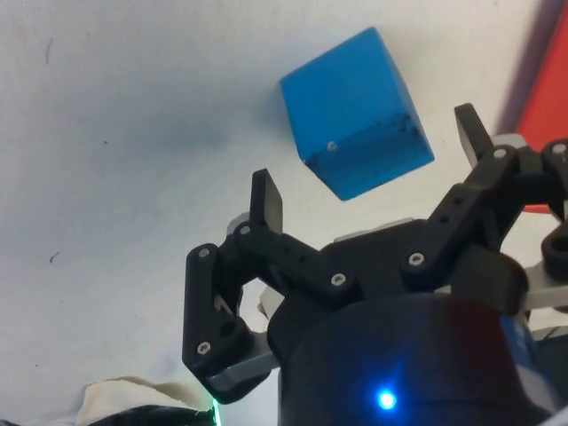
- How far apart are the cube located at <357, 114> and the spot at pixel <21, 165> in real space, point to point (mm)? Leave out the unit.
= 172
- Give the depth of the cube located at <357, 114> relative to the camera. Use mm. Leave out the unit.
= 228
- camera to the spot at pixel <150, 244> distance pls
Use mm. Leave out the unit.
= 368
